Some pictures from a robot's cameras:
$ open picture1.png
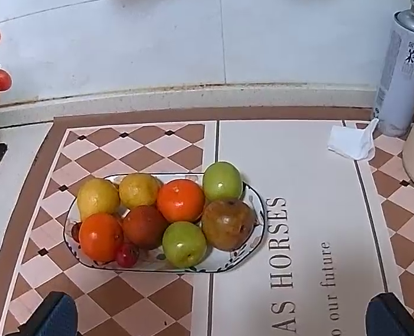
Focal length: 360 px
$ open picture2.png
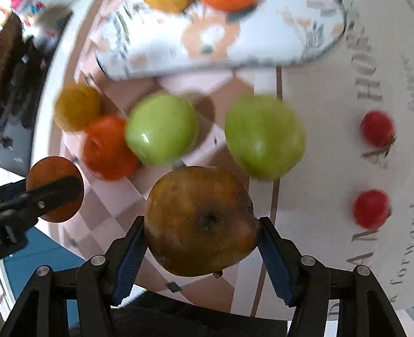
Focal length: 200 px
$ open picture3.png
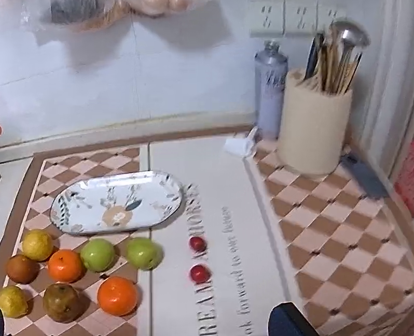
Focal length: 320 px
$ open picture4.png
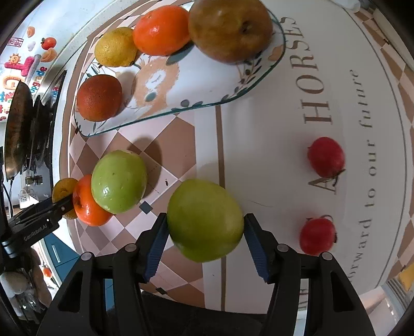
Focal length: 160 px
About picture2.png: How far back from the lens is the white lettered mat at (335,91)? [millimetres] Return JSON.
{"value_mm": 141}

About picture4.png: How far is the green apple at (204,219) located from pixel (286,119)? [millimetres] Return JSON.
{"value_mm": 101}

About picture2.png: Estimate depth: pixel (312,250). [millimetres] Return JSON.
{"value_mm": 143}

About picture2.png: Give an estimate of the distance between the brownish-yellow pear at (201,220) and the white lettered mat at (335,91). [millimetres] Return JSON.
{"value_mm": 154}

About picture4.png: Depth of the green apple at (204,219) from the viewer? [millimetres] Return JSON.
{"value_mm": 90}

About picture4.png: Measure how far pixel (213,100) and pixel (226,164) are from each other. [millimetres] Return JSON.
{"value_mm": 53}

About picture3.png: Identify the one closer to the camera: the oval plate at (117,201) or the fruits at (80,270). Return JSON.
{"value": "fruits"}

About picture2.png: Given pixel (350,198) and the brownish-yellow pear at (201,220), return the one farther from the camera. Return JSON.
{"value": "pixel (350,198)"}

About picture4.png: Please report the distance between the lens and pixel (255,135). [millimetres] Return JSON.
{"value_mm": 123}

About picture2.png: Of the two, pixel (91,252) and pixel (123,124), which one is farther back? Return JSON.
{"value": "pixel (91,252)"}

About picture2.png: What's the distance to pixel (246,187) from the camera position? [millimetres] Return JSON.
{"value_mm": 164}

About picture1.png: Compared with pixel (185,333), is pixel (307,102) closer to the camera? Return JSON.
{"value": false}

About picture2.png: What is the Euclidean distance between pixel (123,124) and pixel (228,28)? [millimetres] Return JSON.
{"value_mm": 138}

